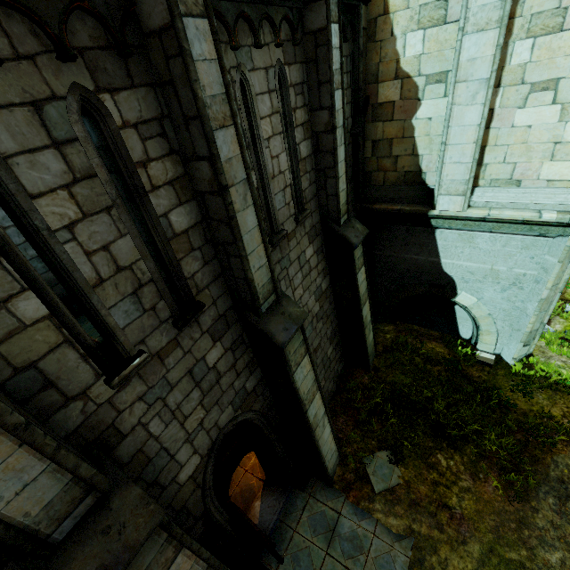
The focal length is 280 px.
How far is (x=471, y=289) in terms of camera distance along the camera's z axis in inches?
327

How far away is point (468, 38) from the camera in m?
5.44

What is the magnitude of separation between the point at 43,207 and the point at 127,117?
1.16 metres

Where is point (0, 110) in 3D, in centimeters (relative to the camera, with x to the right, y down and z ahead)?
(-204, -125, 204)

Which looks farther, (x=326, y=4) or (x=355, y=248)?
(x=355, y=248)

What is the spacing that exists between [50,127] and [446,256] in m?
8.75

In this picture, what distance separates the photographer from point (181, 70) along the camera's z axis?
8.91 feet

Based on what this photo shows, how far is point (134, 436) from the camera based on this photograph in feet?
11.4

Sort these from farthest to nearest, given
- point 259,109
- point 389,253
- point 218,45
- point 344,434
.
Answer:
point 389,253, point 344,434, point 259,109, point 218,45

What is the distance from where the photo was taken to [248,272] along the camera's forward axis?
13.2 feet

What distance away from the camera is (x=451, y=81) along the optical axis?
19.2 ft

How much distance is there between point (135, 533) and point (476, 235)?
8.75 meters

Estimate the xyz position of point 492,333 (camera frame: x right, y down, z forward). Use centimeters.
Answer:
(635, 149, 873)

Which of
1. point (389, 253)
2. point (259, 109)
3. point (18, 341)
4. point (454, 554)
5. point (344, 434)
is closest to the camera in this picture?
point (18, 341)

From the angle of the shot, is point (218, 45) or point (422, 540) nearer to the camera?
point (218, 45)

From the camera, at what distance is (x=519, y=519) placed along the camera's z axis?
20.4 ft

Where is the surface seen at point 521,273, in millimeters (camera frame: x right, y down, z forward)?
(6129, -289, 7387)

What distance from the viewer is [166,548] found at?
10.5ft

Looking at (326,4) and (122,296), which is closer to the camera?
(122,296)

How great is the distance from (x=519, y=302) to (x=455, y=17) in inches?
272

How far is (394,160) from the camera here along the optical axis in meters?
7.62

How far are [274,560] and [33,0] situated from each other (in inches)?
370

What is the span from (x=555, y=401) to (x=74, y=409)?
35.2 feet
